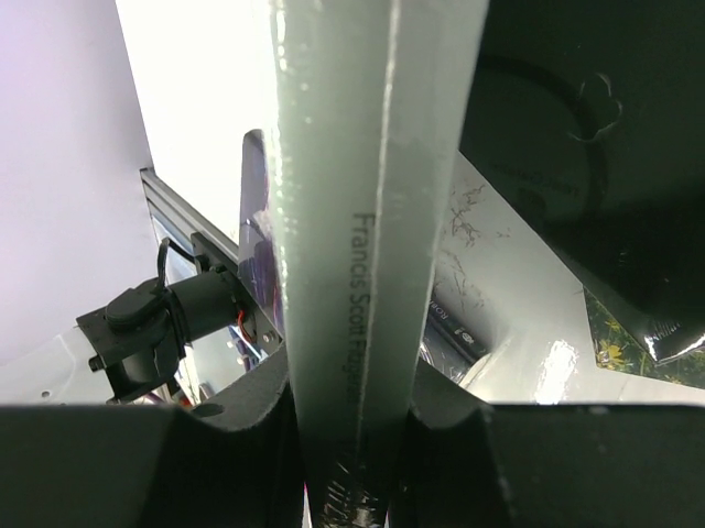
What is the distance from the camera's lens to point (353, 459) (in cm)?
7.6

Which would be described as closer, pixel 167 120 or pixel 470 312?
pixel 470 312

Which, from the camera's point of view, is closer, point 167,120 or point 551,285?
point 551,285

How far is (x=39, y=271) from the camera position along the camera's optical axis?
0.62m

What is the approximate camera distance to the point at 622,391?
164mm

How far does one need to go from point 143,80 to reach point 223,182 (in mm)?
201

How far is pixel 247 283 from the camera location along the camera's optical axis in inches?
15.18

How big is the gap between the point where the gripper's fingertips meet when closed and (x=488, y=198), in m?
0.09

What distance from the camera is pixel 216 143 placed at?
39.2 centimetres

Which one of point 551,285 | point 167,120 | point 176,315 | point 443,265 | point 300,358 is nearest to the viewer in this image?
point 300,358

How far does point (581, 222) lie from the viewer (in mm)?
120

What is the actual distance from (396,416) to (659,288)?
0.08 meters

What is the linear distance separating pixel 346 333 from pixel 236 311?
406 millimetres

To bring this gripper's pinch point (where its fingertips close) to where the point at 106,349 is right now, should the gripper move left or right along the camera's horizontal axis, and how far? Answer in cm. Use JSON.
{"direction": "left", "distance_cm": 19.9}

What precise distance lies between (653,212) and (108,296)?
2.510ft

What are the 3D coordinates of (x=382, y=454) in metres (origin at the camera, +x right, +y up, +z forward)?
(0.006, -0.034, 0.077)

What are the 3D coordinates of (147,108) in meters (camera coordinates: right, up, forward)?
(-0.249, 0.192, 0.523)

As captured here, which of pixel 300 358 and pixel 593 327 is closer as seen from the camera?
pixel 300 358

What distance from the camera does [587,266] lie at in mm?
123

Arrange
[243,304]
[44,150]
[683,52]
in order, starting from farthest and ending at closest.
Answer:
[44,150]
[243,304]
[683,52]

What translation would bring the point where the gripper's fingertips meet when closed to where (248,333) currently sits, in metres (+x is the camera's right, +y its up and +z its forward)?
(-0.106, -0.052, 0.306)

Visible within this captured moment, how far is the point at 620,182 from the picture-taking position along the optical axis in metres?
0.11

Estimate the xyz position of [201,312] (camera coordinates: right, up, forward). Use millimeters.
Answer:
(-145, -47, 418)

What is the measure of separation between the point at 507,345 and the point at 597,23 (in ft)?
0.46

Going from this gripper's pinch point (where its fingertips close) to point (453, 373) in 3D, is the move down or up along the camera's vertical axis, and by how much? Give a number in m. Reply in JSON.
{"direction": "down", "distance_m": 0.032}

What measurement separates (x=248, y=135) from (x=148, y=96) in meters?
0.28

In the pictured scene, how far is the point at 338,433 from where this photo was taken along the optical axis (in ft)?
0.24
